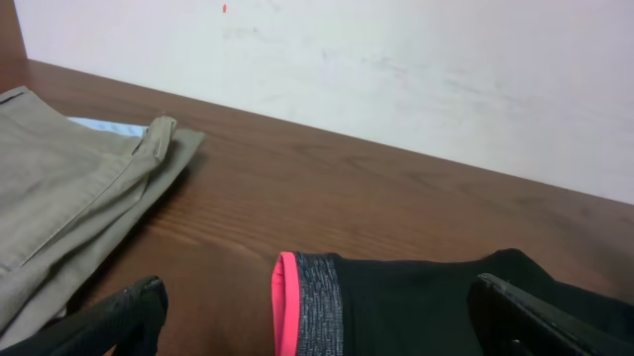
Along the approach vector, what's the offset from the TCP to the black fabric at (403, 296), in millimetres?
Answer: 158
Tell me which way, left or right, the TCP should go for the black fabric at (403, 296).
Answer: right
